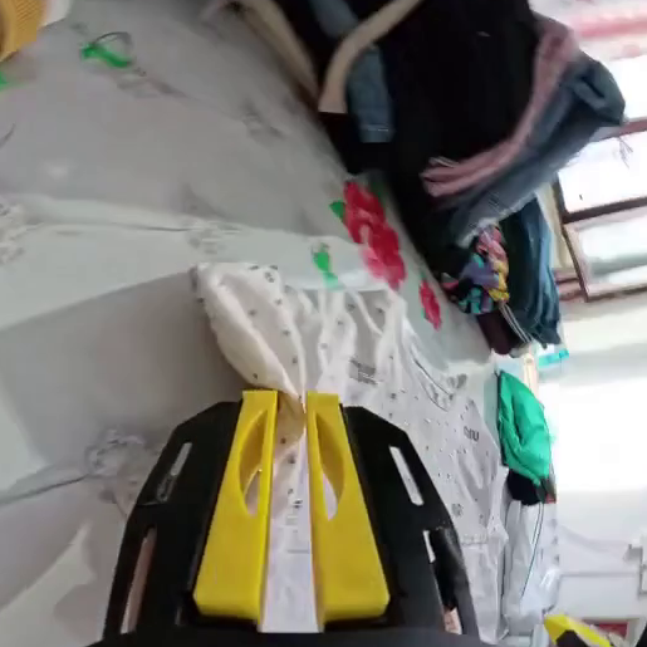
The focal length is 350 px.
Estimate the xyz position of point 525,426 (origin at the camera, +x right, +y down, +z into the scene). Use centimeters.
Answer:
(58.8, 27.1, 89.4)

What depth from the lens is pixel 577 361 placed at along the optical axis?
220.5 centimetres

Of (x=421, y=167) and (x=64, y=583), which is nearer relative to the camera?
(x=64, y=583)

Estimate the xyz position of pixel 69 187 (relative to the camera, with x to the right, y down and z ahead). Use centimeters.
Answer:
(-14.1, -8.5, 16.5)

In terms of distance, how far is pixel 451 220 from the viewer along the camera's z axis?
0.585 metres

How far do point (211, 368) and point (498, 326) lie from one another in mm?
882

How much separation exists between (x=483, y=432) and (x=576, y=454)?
6.507 feet

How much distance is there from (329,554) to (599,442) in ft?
8.714

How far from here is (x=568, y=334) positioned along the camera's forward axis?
2.338 meters

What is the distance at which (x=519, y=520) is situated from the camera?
788 mm

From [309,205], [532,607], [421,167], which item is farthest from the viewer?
[532,607]

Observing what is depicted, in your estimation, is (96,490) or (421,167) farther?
(421,167)

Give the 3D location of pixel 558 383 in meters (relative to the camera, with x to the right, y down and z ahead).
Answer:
(1.712, 0.362, 2.230)

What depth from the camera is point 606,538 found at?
1511mm

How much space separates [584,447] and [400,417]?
7.678ft

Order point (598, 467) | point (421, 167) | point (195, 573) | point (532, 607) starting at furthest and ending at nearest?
point (598, 467), point (532, 607), point (421, 167), point (195, 573)

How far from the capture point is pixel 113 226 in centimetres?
18.5

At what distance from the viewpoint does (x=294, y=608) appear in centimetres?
20.0

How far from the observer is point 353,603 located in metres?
0.052

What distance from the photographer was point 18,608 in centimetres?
8.2

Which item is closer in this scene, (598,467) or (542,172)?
(542,172)

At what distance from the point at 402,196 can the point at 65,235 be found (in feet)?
1.756

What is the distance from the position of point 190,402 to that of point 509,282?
0.730 meters
